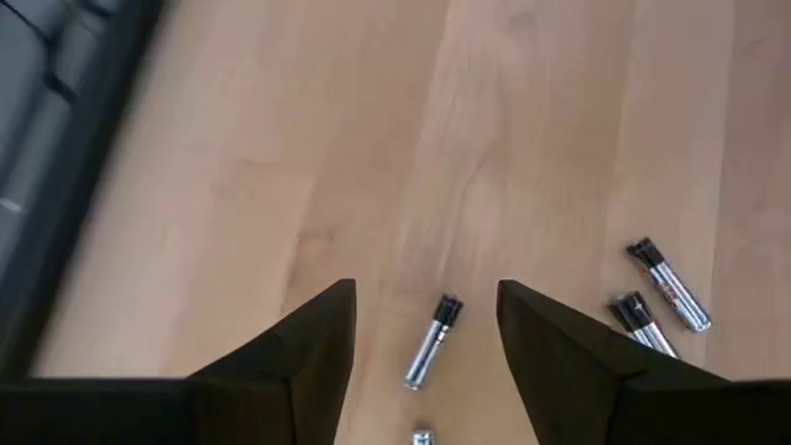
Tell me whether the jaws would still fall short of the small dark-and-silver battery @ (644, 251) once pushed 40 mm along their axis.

yes

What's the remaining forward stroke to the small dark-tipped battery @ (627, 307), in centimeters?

Looks like 4.6 cm.

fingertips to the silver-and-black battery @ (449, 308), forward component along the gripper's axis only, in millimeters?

55 mm forward.

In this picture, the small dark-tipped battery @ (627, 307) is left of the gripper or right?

Right for the small dark-tipped battery @ (627, 307).

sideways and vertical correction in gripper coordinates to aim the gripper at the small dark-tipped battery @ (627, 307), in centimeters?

Shift 8.3 cm to the right and 3.1 cm down.

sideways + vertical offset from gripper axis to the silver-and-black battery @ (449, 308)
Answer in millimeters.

The alignment correction needed for the silver-and-black battery @ (449, 308) in the gripper frame is 12 mm to the right and 37 mm down.

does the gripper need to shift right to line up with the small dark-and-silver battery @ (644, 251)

yes

